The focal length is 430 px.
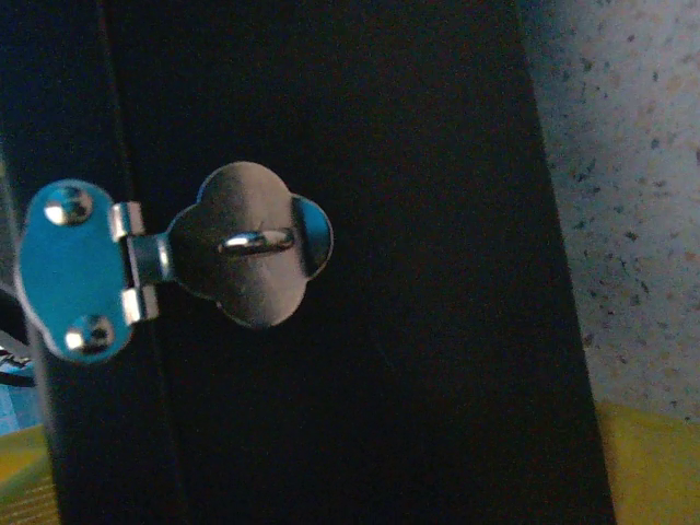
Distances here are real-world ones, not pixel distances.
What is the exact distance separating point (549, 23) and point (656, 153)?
0.04m

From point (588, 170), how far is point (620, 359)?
5.3cm

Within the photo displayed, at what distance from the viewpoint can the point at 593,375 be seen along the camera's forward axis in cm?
12.5

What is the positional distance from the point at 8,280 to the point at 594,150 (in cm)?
18.8

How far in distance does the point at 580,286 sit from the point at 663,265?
2.3 centimetres

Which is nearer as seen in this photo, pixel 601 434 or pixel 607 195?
pixel 601 434

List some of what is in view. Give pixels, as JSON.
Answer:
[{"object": "black side wall", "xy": [416, 328]}, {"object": "silver clover-shaped hasp", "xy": [246, 257]}]

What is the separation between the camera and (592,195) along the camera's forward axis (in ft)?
0.37

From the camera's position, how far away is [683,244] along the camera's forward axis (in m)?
0.10

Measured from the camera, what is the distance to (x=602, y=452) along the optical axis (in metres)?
0.08

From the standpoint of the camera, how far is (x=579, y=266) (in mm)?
122

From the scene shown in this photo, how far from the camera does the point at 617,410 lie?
0.273 feet

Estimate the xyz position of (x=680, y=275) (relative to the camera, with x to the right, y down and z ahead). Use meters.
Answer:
(0.078, 0.002, 0.100)

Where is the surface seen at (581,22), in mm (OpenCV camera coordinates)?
(58, -62, 107)

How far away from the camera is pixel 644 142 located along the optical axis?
0.330ft

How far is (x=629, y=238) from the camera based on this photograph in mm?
108

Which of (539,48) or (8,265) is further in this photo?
(8,265)

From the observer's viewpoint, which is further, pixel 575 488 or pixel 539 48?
pixel 539 48
